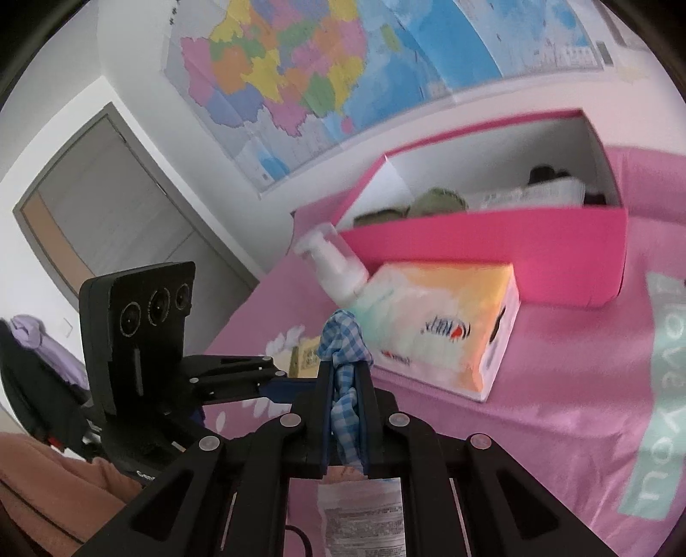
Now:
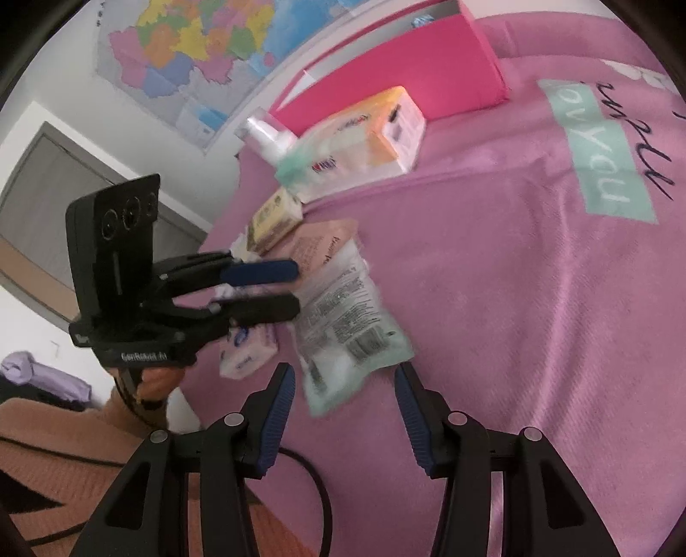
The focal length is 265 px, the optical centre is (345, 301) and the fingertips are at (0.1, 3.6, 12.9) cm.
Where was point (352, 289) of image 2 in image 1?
[393, 530]
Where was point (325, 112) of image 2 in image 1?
[409, 253]
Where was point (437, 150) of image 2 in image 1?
[524, 370]
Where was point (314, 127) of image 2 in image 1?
[391, 270]
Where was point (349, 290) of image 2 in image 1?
[390, 530]
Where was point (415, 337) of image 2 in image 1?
out of view
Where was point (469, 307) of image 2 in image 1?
out of view
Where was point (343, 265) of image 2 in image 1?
[390, 499]
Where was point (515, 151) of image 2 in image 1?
[601, 420]
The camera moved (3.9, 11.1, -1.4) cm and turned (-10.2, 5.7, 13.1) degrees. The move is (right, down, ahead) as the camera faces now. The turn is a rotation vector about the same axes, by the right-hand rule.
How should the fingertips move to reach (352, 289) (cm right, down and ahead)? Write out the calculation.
Match in image 1: (393, 530)
Lens distortion: too large to triangulate
Depth ≈ 15.5 cm
Right of the camera = (x - centre x) * depth / focal length = (352 - 345) * 15.5 / 265 = 0.4 cm
Down from the camera = (y - centre y) * depth / focal length = (289 - 301) * 15.5 / 265 = -0.7 cm
From the fingertips = (right, down, depth) - fingertips = (0.4, -0.7, 15.5) - (0.1, 3.6, 12.9) = (0.3, -4.3, 2.6) cm
Between the fingers? no
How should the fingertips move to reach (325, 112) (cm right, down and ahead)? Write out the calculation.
Match in image 1: (409, 253)
Lens distortion: too large to triangulate
Depth ≈ 22.5 cm
Right of the camera ≈ -2.0 cm
Down from the camera ≈ -19.9 cm
From the fingertips = (right, down, depth) - fingertips = (-2.0, -19.9, 22.5) - (0.1, 3.6, 12.9) = (-2.1, -23.5, 9.6) cm
Between the fingers? no
